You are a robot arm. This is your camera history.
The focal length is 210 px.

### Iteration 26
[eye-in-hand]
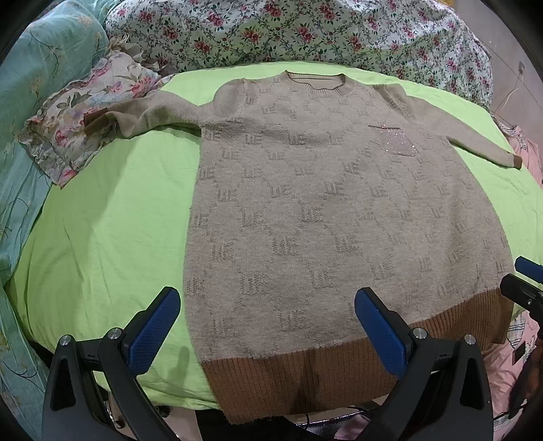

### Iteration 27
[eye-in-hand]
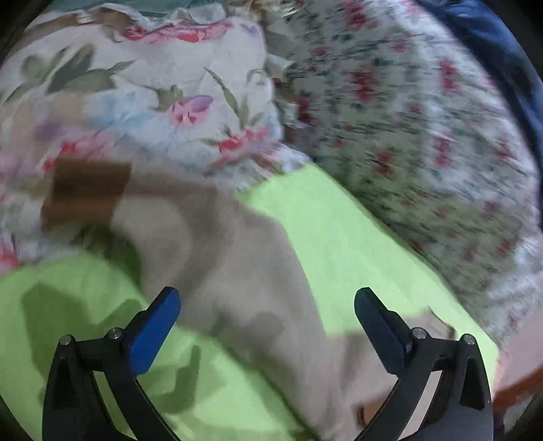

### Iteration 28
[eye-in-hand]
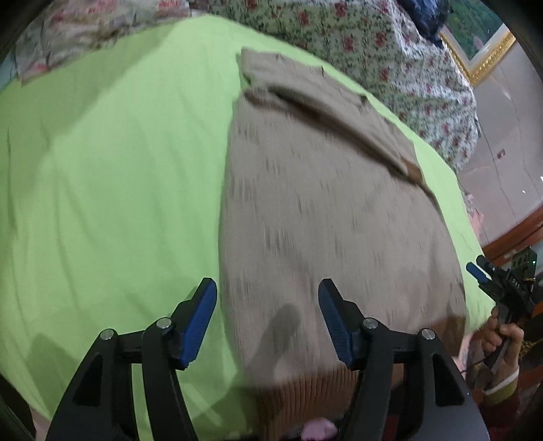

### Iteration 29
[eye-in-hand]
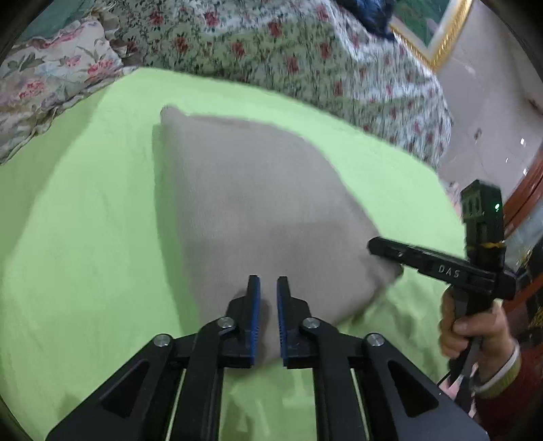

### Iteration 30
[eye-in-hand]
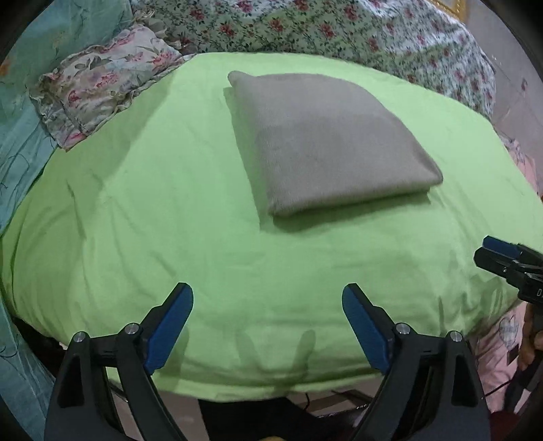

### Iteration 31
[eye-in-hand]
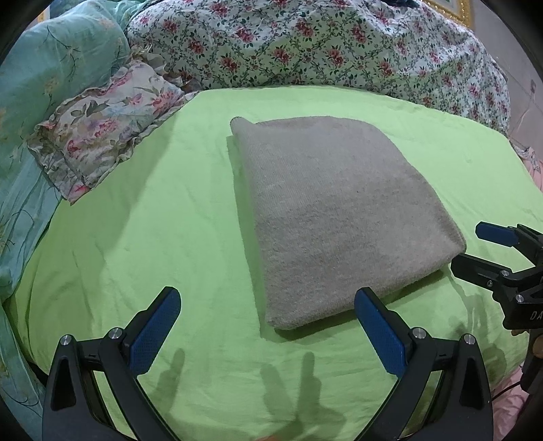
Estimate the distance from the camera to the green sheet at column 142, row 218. 26.9 cm
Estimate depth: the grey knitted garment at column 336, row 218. 18.6 cm
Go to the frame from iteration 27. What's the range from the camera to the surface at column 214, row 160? 17.6 cm
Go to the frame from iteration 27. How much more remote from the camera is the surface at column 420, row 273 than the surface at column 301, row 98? 6.1 cm
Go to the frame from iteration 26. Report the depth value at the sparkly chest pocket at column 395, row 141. 31.1 cm
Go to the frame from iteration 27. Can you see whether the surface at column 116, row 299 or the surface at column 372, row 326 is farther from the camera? the surface at column 116, row 299
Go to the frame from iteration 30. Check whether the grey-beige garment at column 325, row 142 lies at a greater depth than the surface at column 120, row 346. yes
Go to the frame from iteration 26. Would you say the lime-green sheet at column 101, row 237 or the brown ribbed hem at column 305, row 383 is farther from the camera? the lime-green sheet
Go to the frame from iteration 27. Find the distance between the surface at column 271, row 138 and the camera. 22.8 cm
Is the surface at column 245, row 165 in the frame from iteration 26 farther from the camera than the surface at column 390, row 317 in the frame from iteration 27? yes
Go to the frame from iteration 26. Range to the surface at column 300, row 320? 18.2 cm
